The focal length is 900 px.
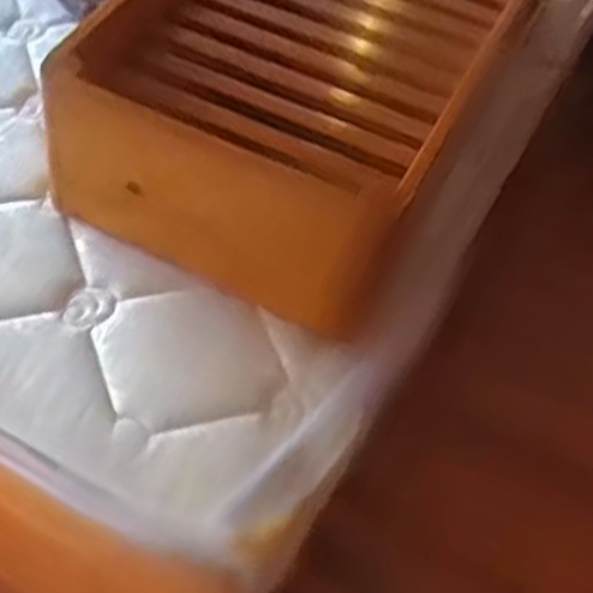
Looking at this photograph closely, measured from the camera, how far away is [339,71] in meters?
1.066

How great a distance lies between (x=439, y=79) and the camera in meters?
1.140

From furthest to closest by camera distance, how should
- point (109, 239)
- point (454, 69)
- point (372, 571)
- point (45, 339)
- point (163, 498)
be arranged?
1. point (372, 571)
2. point (454, 69)
3. point (109, 239)
4. point (45, 339)
5. point (163, 498)

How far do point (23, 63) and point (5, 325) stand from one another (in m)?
0.444

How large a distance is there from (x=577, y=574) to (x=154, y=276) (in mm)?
884

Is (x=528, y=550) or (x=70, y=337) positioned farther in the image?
(x=528, y=550)

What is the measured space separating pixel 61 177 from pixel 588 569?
1038mm

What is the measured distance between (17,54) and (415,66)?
1.740 ft

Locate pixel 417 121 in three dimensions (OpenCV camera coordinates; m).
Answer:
(0.134, -0.196, 1.034)

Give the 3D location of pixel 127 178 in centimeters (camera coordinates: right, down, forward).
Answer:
(-18.0, -12.6, 94.5)

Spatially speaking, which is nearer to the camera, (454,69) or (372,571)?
(454,69)

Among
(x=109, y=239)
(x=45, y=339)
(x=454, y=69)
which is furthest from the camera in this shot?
(x=454, y=69)

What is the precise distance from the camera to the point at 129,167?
3.074ft

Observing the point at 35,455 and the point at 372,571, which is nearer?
the point at 35,455

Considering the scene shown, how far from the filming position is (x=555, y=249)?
1538 millimetres

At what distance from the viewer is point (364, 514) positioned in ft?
4.623

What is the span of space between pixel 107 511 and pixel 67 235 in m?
0.333

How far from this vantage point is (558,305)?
1542 mm

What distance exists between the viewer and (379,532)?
1426 mm

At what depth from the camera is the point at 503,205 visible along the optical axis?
149.7cm

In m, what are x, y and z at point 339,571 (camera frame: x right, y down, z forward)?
(0.066, 0.435, 1.426)

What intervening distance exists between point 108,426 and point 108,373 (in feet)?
0.239

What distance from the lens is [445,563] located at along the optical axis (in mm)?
1456
